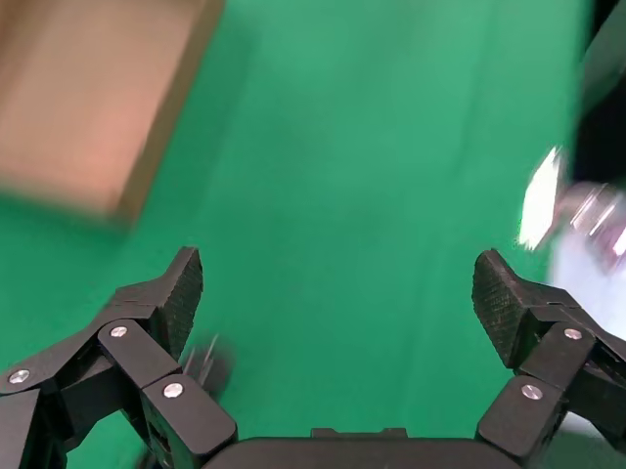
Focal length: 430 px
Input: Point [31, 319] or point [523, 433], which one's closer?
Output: point [523, 433]
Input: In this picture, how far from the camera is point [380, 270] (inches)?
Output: 14.1 in
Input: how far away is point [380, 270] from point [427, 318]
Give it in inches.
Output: 2.2 in
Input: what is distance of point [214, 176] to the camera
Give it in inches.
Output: 14.3 in
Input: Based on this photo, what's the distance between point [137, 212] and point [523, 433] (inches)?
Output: 12.9 in
